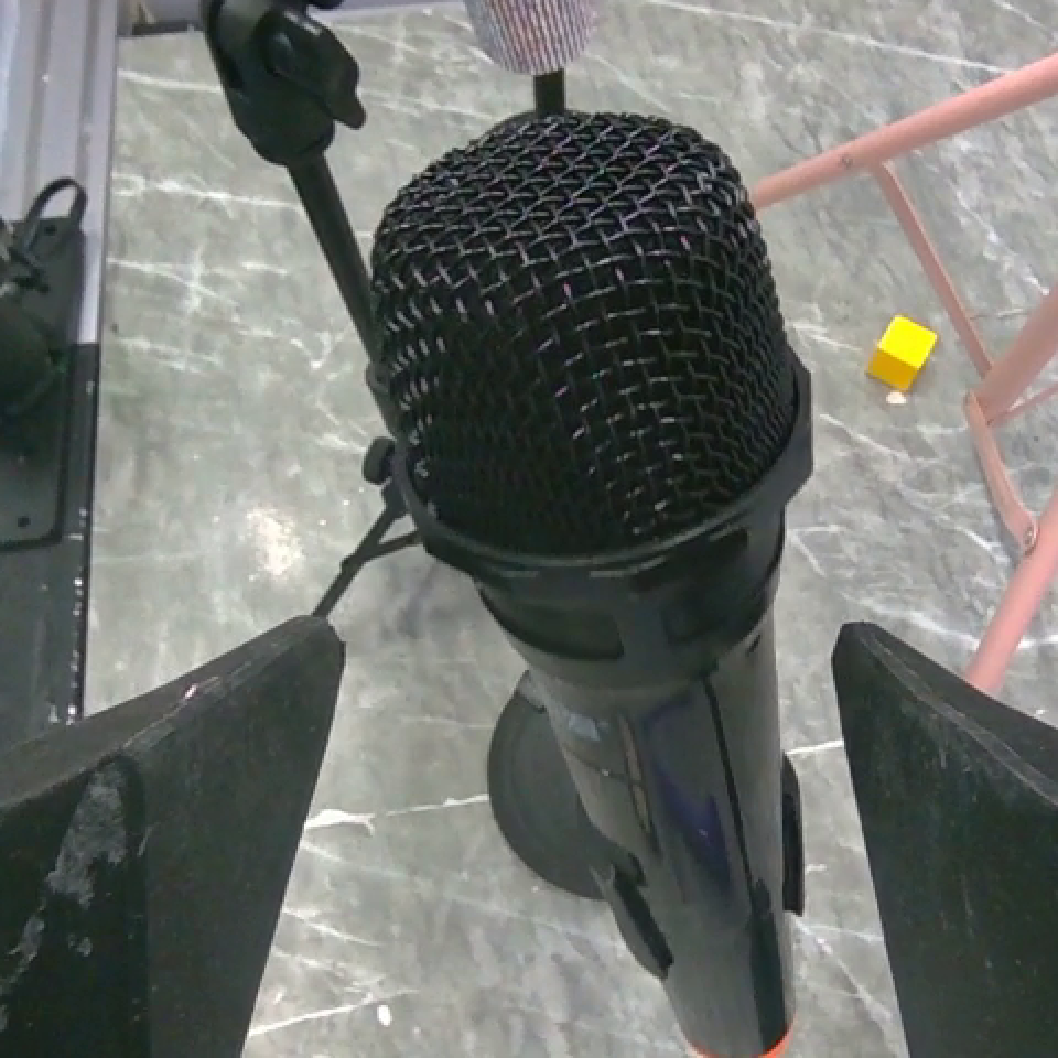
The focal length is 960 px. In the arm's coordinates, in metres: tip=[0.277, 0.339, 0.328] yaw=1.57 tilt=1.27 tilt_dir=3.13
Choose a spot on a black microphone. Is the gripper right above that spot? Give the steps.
Black microphone: at (596, 375)
Spot straight below the gripper: (580, 644)
Gap right in the picture ≈ 0.003 m
Gap up in the picture ≈ 0.007 m
Picture right, in the arm's axes = (cos(yaw), sin(yaw)) = (cos(1.57), sin(1.57)) = (0.001, 1.000)
Picture up, in the arm's axes = (-sin(yaw), cos(yaw)) = (-1.000, 0.001)
Move = gap right × picture right + gap up × picture up = 0.003 × (0.001, 1.000) + 0.007 × (-1.000, 0.001) = (-0.007, 0.003) m
Goal = tip + move = (0.277, 0.339) + (-0.007, 0.003) = (0.270, 0.342) m
Length of the move = √((-0.007)² + 0.003²) = 0.008 m
Lined up (within 0.02 m)? 0.008 < 0.02, so yes
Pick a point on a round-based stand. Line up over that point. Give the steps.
Round-based stand: at (549, 836)
Spot straight below the gripper: (580, 644)
Gap right in the picture ≈ -0.017 m
Gap up in the picture ≈ -0.002 m
Picture right, in the arm's axes = (cos(yaw), sin(yaw)) = (cos(1.57), sin(1.57)) = (0.001, 1.000)
Picture up, in the arm's axes = (-sin(yaw), cos(yaw)) = (-1.000, 0.001)
Move = gap right × picture right + gap up × picture up = -0.017 × (0.001, 1.000) + (-0.002) × (-1.000, 0.001) = (0.002, -0.017) m
Goal = tip + move = (0.277, 0.339) + (0.002, -0.017) = (0.279, 0.322) m
Length of the move = √(0.002² + (-0.017)²) = 0.017 m
Already lined up (within 0.02 m)? 0.017 < 0.02, so yes
